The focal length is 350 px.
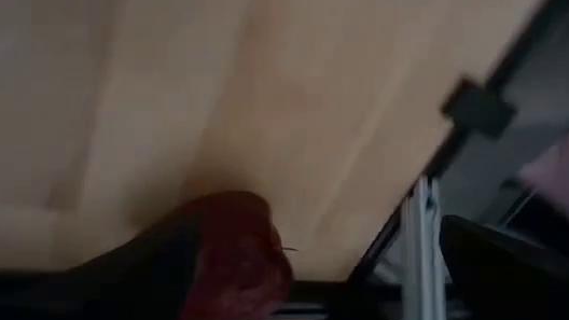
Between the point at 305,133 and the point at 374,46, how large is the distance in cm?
5.8

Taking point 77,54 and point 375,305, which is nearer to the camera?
point 77,54

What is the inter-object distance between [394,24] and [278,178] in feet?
0.341

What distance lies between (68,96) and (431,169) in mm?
221

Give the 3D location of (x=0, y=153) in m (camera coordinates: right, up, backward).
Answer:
(-0.121, 0.003, -0.151)

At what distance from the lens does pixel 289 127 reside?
0.625 feet

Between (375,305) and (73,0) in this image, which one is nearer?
(73,0)

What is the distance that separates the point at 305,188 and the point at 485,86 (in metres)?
0.131

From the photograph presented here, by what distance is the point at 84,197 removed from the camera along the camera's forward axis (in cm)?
17.4

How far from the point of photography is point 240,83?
0.168m

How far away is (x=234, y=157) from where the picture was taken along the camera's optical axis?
0.622 feet

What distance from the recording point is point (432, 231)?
24.3 centimetres

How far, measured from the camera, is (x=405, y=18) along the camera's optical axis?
17.7 centimetres

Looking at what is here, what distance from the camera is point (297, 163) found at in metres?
0.206

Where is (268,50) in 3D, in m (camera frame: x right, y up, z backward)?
(-0.007, 0.051, -0.163)

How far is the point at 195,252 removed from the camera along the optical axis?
0.337 ft

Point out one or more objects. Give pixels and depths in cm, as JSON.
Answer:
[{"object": "metal frame rail", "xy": [418, 241], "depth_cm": 23.7}, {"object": "apple", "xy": [232, 269], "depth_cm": 15.8}]

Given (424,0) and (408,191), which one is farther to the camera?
(408,191)
